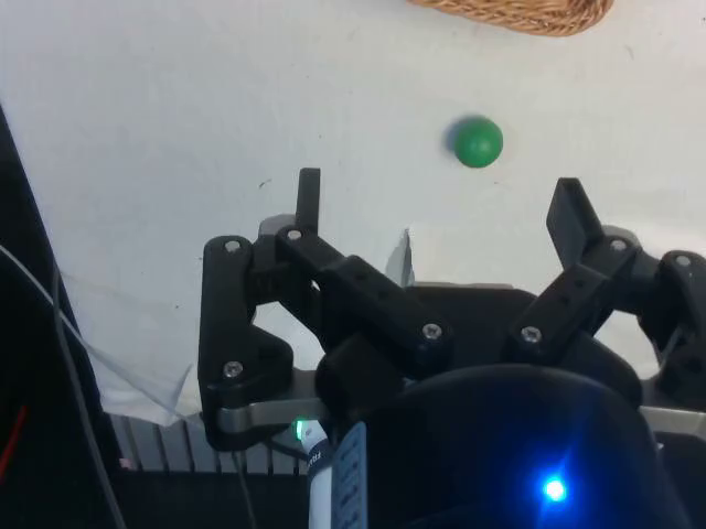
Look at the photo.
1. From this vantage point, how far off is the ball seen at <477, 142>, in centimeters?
Close to 57.6 cm.
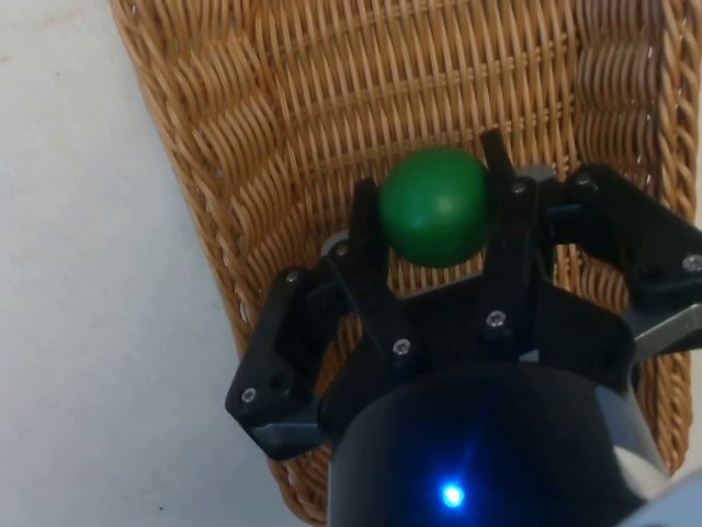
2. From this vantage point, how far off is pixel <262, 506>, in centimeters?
Close to 41.6 cm.
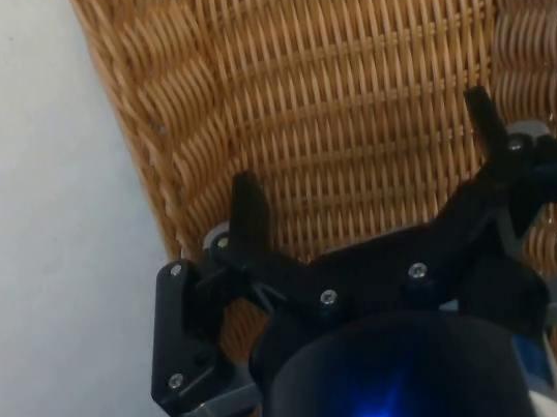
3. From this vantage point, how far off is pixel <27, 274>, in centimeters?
Close to 36.0 cm.
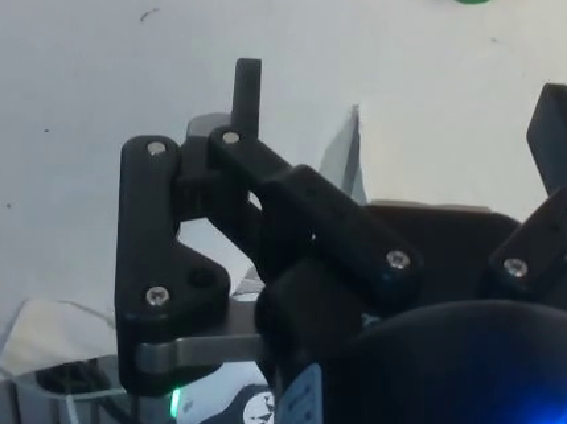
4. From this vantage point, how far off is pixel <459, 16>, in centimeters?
Close to 50.8 cm.
